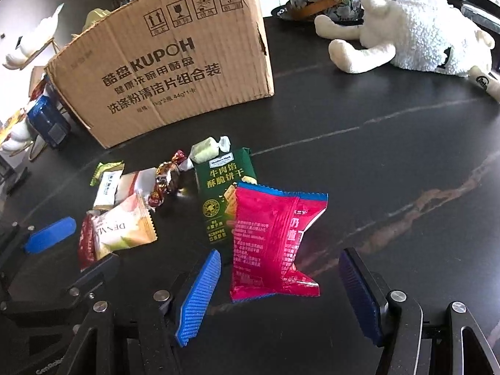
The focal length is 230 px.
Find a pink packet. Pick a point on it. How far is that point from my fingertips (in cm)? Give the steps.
Where the fingertips would meet: at (281, 251), depth ~ 12.9 cm
Pink packet: at (273, 221), depth ~ 12.5 cm
Forward = object depth - fingertip depth = 12.5 - 12.9 = -0.4 cm
Right of the fingertips ~ -0.5 cm
Down from the fingertips ~ -1.9 cm
Straight-line distance = sqrt(forward**2 + right**2 + down**2) = sqrt((-0.4)**2 + (-0.5)**2 + (-1.9)**2) = 2.0 cm
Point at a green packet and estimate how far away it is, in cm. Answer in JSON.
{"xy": [218, 176], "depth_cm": 17.3}
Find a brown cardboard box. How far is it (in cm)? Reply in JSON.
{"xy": [183, 51], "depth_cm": 16.2}
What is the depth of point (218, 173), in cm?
17.5
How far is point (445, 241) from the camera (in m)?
0.134
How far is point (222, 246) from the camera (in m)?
0.152
